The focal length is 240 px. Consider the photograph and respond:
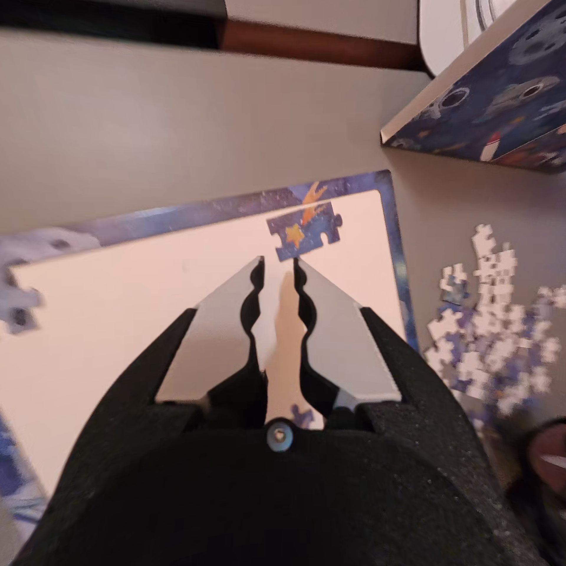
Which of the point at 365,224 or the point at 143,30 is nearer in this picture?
the point at 143,30

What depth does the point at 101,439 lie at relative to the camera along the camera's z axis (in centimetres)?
5.4

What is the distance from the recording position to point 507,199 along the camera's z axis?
0.900 feet

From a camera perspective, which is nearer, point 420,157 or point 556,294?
point 420,157

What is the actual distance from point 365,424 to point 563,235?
18.42 inches

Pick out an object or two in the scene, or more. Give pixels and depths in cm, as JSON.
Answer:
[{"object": "cream inner field", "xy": [363, 253], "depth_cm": 20.1}, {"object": "dark blue space-themed puzzle box", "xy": [490, 110], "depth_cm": 17.2}]

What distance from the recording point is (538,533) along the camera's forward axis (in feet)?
1.020

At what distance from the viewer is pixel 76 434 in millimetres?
134

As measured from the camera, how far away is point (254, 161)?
0.160 meters

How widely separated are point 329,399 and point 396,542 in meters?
0.033

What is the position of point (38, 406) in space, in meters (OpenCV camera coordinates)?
(-0.130, 0.066, 0.126)

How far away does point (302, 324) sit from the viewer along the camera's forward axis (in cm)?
18.4

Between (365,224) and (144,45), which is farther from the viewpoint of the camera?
(365,224)

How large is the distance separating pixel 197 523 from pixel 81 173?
6.25 inches

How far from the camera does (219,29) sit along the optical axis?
0.488ft

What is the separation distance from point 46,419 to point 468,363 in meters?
0.362

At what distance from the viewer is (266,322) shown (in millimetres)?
172

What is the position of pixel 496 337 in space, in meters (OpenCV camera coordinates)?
(0.255, 0.065, 0.284)
